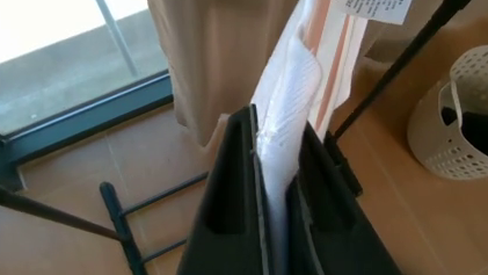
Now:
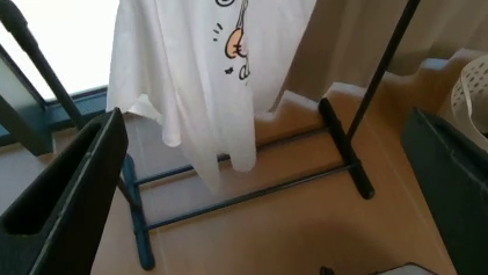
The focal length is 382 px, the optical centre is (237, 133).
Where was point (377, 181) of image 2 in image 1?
[364, 180]
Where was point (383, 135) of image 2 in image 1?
[365, 127]
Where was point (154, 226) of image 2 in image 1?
[150, 259]
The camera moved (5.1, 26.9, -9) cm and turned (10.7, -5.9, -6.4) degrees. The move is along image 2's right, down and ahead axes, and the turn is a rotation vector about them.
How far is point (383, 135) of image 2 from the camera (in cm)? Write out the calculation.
Match in image 1: (365, 127)
Lens distortion: small
Corrected for the turn = (365, 127) rotated by (-10.7, 5.9, 6.4) degrees = (409, 218)
Parallax in y = 218 - 135 = 83 px
Pixels from centre = 218 - 133 = 85 px
Depth = (focal length · move down - pixels from centre · move ahead) / parallax = (382 · 26.9 - 85 · (-9)) / 83 = (10275.8 - (-765)) / 83 = 11040.8 / 83 = 133.0 cm
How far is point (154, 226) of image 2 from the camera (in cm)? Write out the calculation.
Match in image 1: (150, 259)
Lens distortion: small
Corrected for the turn = (150, 259) rotated by (-10.7, 5.9, 6.4) degrees = (167, 331)
Parallax in y = 331 - 226 = 105 px
Pixels from centre = 331 - 133 = 198 px
Depth = (focal length · move down - pixels from centre · move ahead) / parallax = (382 · 26.9 - 198 · (-9)) / 105 = (10275.8 - (-1782)) / 105 = 12057.8 / 105 = 114.8 cm
